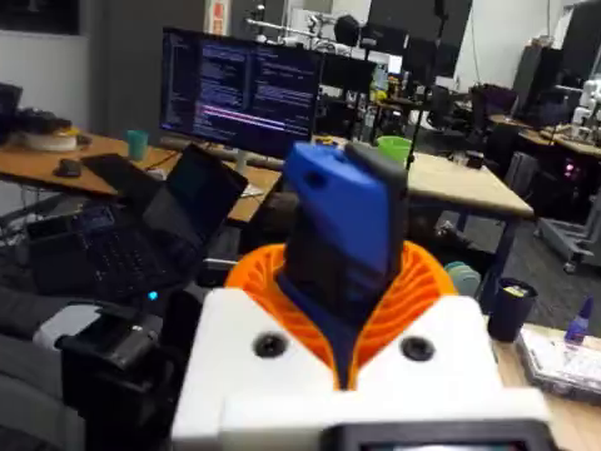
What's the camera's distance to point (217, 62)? 61.2 in
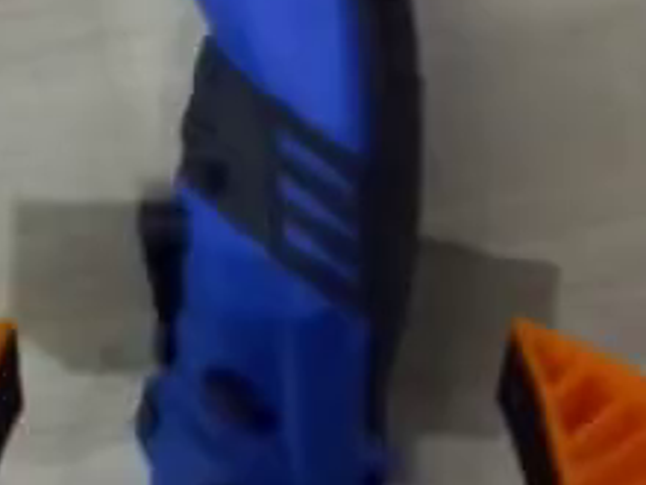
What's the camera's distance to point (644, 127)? 9.2 in
